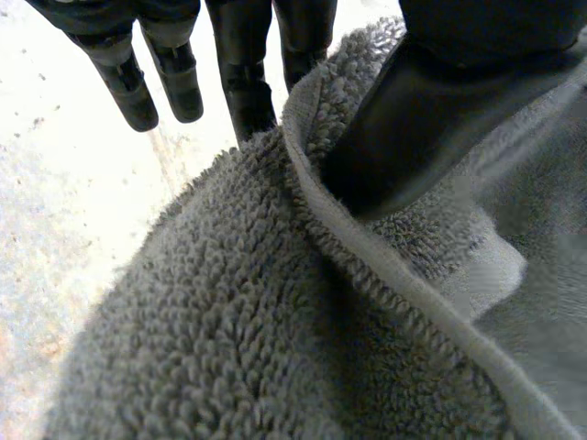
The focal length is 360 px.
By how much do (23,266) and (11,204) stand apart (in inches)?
3.82

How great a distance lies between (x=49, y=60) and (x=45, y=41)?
0.036 m

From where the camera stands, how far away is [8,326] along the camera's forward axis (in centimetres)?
50.0

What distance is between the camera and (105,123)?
24.61 inches

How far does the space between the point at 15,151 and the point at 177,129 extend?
0.835 feet

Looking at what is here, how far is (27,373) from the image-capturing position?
0.494 metres

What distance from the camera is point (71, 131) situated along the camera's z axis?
1.970 ft

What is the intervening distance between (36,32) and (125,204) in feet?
1.126

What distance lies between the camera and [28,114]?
582 millimetres

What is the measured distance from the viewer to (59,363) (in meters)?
0.509

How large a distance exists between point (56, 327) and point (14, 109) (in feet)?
1.169

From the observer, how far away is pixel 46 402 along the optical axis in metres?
0.492

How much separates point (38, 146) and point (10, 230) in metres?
0.142

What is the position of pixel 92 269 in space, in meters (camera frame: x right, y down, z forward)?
(-0.316, 0.072, 0.558)

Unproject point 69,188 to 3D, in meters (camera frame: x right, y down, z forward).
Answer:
(-0.363, -0.056, 0.577)

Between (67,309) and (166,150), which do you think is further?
(166,150)

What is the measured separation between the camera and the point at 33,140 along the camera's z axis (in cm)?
57.4

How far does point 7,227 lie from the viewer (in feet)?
1.742

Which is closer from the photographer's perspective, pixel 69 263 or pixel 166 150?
pixel 69 263

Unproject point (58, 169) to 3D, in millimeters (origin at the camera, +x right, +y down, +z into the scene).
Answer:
(-382, -87, 578)
